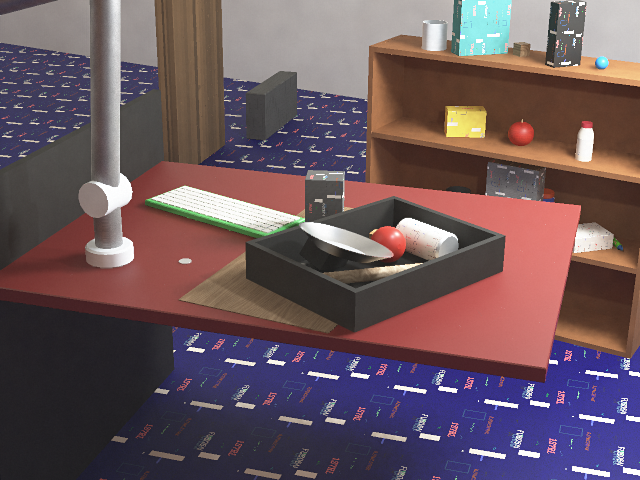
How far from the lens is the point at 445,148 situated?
309.0 centimetres

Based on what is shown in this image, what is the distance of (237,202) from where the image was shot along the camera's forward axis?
7.670 ft

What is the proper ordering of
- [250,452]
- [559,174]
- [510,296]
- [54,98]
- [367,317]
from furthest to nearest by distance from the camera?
[54,98]
[559,174]
[250,452]
[510,296]
[367,317]

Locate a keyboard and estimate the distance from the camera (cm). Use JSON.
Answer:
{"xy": [223, 212], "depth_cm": 228.1}

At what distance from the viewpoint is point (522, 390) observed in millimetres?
2826

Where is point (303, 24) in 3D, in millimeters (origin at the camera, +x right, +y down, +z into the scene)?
(-92, -1196, 5796)

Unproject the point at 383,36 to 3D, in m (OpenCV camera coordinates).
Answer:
(0.338, -1.084, 5.563)

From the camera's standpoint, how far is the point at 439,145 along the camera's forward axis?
309.8 centimetres

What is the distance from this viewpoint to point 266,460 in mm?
2508

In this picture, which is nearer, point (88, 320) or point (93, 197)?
point (93, 197)

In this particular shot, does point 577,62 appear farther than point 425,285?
Yes

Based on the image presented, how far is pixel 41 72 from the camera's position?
6.269 m

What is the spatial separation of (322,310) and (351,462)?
782 mm

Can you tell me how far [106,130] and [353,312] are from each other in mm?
584

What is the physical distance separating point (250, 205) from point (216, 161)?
239.5 cm

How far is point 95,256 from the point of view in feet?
6.651

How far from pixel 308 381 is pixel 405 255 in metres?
0.865

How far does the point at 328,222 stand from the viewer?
6.842 feet

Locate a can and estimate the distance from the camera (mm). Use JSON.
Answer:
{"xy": [426, 239], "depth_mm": 2040}
